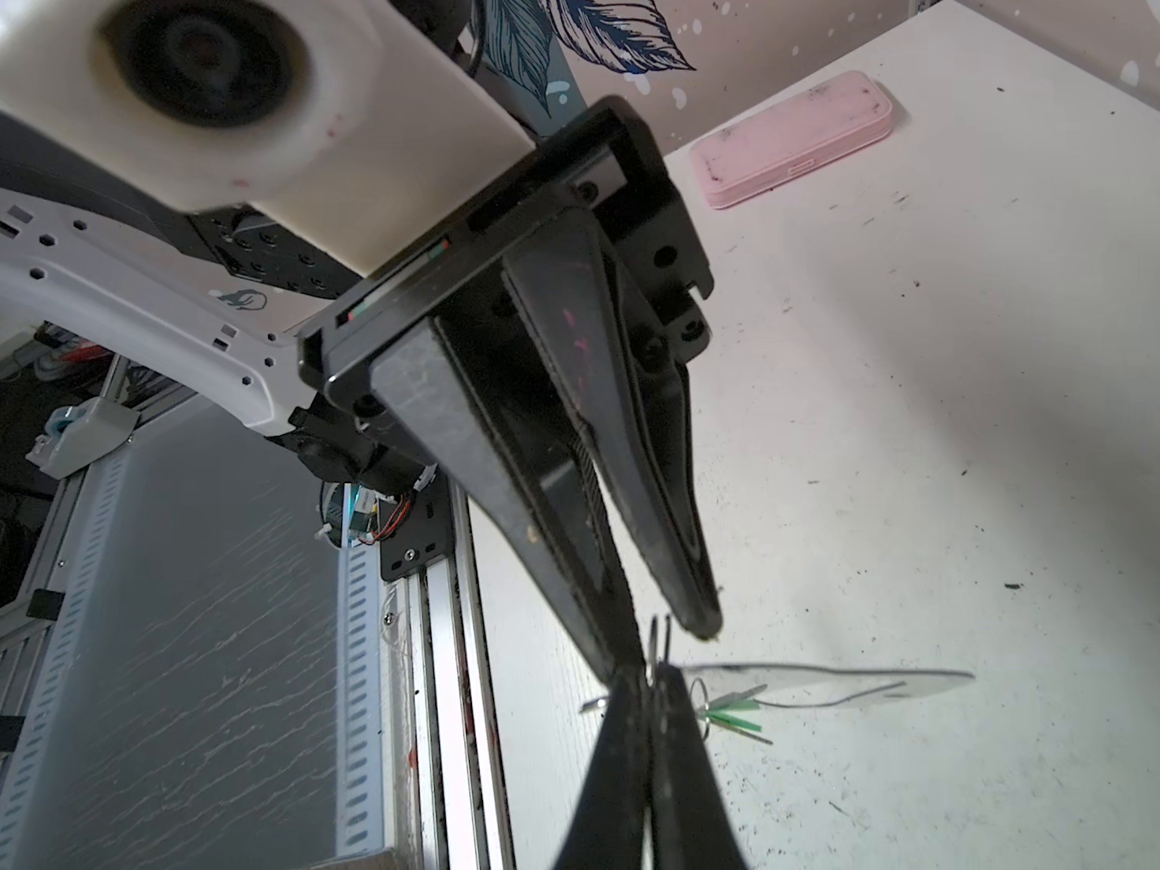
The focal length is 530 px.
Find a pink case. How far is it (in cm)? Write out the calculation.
Position in the image: (833, 119)
Opposite edges: (698, 180), (886, 95)
Size in the image = √((886 - 698)² + (180 - 95)²) = 206 px
True size ≈ 20.6 cm
Depth = focal length · true size / size in the image = 530 · 20.6 / 206 = 53.0 cm
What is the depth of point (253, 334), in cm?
37.2
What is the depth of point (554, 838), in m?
0.351
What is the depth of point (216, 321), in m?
0.354
